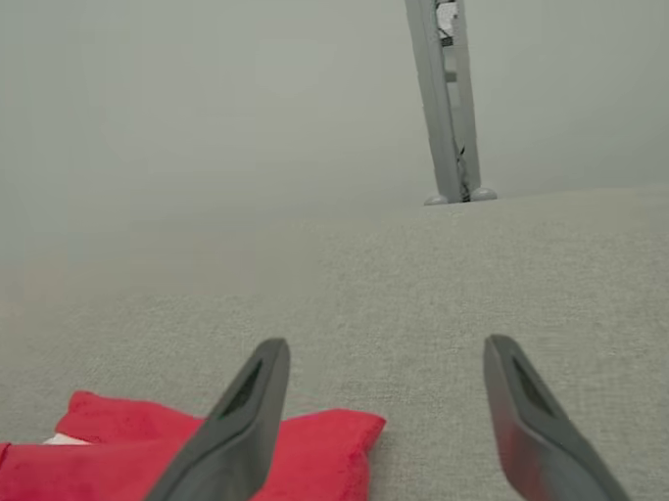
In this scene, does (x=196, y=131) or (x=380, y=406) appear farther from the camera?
(x=196, y=131)

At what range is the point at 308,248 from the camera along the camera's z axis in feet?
1.379

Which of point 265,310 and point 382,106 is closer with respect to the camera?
point 265,310

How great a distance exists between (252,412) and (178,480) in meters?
0.016

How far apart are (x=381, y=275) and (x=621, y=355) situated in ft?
0.550

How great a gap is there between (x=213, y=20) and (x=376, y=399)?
0.606m

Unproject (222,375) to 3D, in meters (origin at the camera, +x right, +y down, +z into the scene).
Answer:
(-0.069, 0.077, 0.297)

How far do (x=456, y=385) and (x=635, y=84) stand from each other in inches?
21.20

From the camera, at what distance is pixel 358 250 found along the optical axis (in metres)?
0.395

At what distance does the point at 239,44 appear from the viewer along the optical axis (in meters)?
0.692

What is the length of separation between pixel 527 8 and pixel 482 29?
0.182 feet

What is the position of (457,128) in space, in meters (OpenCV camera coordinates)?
(0.172, -0.169, 0.683)

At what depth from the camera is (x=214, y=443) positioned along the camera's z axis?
0.248 ft

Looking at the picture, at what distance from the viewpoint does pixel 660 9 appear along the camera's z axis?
0.539 metres

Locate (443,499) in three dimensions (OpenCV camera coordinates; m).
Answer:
(0.046, 0.106, 0.191)

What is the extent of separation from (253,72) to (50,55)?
312 mm

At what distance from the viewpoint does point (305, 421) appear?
233 millimetres

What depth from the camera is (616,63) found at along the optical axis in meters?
0.581

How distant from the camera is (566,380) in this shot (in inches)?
8.76

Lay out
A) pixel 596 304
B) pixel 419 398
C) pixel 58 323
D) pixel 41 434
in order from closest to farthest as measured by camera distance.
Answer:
pixel 419 398 < pixel 596 304 < pixel 41 434 < pixel 58 323

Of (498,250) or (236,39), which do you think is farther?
(236,39)

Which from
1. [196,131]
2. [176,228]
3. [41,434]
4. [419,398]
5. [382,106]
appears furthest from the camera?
[176,228]

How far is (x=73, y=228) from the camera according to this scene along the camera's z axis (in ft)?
3.138
